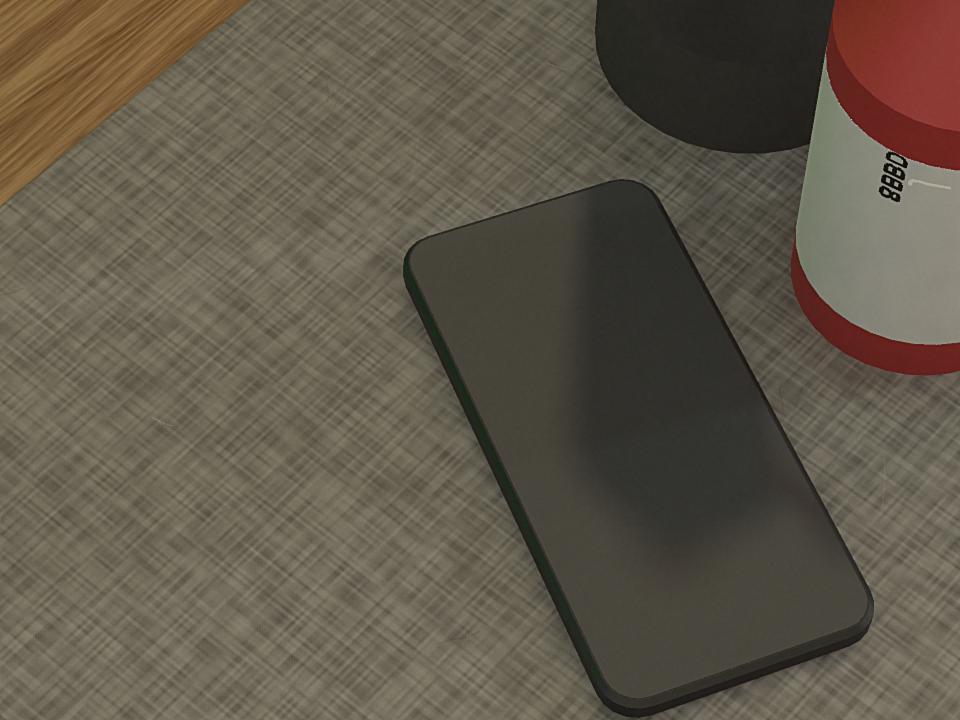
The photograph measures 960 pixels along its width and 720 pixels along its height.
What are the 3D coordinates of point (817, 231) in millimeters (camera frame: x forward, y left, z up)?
(794, -91, 35)

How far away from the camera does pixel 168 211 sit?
0.84 m

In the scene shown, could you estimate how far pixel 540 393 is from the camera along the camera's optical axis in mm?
798

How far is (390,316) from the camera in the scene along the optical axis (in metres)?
0.82

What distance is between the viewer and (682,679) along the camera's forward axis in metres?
0.75

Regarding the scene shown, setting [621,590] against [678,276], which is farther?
[678,276]

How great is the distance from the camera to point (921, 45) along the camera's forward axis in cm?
72.3

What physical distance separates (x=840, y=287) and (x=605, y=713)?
136 mm

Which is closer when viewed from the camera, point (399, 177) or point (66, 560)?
point (66, 560)

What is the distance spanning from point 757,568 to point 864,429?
2.35 inches

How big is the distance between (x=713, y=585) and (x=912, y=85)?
0.459 feet

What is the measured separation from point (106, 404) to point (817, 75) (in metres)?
0.22

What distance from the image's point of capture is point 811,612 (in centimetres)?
76.0

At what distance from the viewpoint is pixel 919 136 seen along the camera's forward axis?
0.73 m

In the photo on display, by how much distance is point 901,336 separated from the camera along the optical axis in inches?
31.47

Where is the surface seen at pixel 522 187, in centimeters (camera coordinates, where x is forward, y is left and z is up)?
(84.9, -1.2, 5.0)
